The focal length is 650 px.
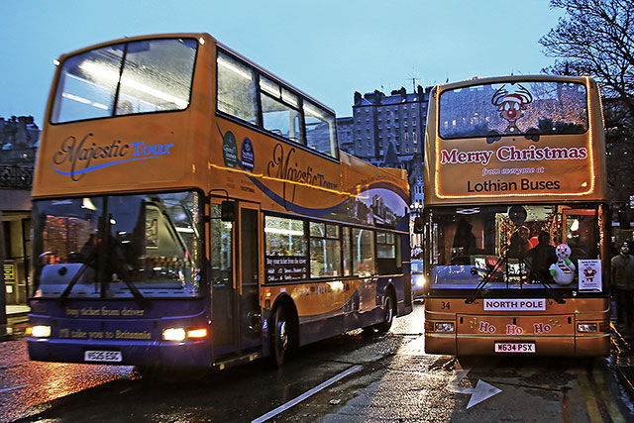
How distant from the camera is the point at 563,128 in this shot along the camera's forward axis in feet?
31.8

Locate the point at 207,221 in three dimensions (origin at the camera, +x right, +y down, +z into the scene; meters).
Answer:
(-1.37, 0.12, 8.10)

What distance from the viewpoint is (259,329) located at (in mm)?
9438

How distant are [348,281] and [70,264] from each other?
616 cm

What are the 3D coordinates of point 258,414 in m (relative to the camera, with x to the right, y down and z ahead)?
(-0.65, 2.23, 7.09)

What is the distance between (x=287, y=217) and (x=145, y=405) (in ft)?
12.9

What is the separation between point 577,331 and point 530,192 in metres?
2.06

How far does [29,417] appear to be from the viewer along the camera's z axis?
23.5ft

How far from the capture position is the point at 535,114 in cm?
984

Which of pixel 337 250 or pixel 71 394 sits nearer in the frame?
pixel 71 394

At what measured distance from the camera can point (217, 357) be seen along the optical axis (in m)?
8.26

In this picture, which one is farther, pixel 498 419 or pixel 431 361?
pixel 431 361

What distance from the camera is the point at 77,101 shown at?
8.70 meters

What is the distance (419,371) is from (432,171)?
305cm

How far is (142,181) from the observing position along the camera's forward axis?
811 cm

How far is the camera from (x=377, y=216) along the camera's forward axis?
1530 cm

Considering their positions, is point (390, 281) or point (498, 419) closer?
point (498, 419)

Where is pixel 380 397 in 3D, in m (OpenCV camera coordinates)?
(0.79, 2.29, 7.96)

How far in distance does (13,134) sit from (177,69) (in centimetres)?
4324

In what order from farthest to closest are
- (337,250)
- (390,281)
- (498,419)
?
(390,281)
(337,250)
(498,419)

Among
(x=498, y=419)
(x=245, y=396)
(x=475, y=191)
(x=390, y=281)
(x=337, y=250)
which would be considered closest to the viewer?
(x=498, y=419)

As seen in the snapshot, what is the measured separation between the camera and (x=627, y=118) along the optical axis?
26.1 meters

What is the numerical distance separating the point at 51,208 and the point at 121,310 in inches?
67.1
